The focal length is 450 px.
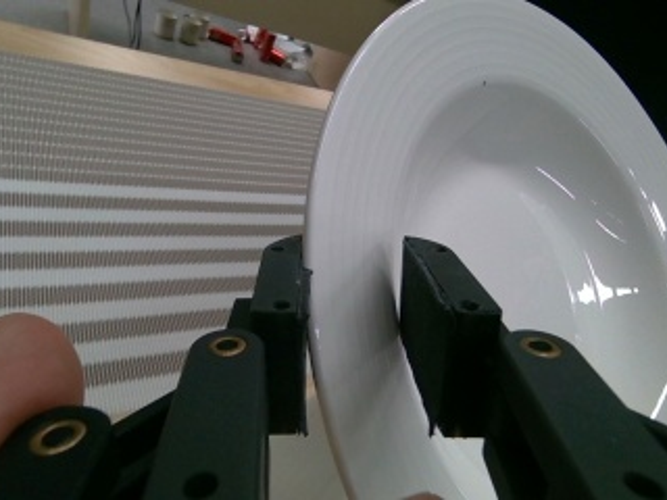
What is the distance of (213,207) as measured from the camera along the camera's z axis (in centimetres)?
30.8

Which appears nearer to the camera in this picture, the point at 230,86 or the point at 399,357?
the point at 399,357

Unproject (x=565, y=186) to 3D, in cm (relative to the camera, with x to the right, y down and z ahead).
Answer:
(9.7, -2.7, 19.3)

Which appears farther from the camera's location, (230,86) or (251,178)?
(230,86)

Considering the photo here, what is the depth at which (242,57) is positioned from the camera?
205.7 cm

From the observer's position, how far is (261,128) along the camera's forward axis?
416 mm

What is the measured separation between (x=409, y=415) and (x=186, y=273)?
0.613 feet

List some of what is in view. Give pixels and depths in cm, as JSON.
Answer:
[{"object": "white plate", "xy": [522, 209], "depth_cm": 18.6}]

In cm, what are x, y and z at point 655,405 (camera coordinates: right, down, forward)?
(12.8, 6.2, 18.4)

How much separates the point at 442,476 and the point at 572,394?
5.5 cm

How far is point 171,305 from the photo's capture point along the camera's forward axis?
23.7cm

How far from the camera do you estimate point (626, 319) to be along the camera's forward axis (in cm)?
19.4

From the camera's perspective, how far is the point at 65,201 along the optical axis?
25.3 centimetres

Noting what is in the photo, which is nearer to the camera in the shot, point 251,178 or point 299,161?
point 251,178

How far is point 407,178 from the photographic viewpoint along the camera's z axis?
136 millimetres

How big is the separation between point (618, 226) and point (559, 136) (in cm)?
4.7

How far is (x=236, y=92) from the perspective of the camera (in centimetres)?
44.4
